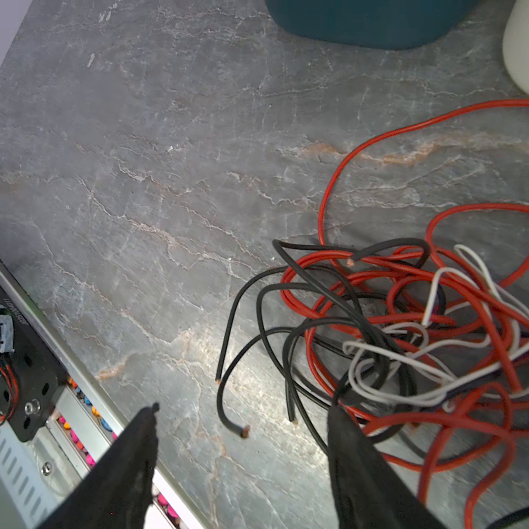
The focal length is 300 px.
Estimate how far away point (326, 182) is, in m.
0.206
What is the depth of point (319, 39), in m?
0.216
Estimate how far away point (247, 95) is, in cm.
24.0
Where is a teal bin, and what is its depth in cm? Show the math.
Position in the image: (390, 24)
Endpoints: (279, 24), (455, 24)
Span in pixels = 455 - 279 = 176 px
Real span ≈ 11.2 cm
Depth = focal length × real span / span in pixels = 300 × 11.2 / 176 = 19.1 cm
